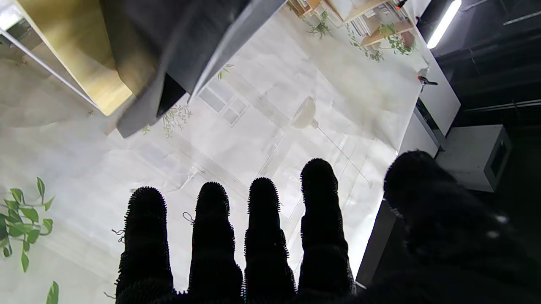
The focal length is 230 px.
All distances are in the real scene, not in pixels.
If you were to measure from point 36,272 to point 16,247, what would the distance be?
0.065m

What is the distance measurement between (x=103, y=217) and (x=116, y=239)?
0.192 feet

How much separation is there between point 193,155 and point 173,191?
0.107 metres

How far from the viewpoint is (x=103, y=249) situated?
20.27 inches

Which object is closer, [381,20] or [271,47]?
[271,47]

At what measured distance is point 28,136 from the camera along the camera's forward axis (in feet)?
1.602

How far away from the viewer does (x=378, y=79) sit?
1017mm

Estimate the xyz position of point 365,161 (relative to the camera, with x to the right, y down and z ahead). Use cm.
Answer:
(39.9, 2.7, 91.4)

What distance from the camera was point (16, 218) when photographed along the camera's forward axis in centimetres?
46.3

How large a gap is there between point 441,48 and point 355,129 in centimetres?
296.5

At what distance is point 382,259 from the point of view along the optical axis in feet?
7.554

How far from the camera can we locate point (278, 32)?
0.801 m

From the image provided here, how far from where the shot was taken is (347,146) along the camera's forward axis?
0.864m

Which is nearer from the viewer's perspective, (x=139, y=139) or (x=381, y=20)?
(x=139, y=139)

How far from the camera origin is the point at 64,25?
0.135 m

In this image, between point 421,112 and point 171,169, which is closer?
point 171,169

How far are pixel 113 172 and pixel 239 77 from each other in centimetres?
43.0

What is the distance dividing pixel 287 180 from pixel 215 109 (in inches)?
12.01

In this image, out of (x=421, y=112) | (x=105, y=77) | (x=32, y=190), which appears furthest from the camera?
(x=421, y=112)

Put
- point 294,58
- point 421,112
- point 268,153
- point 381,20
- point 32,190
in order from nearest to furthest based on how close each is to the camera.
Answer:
point 32,190
point 268,153
point 294,58
point 381,20
point 421,112

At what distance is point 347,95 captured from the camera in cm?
89.3

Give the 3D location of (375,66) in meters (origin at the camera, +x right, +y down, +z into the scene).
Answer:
(0.492, -0.393, 1.025)

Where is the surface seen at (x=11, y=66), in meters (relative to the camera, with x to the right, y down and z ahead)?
(-0.555, -0.194, 0.492)
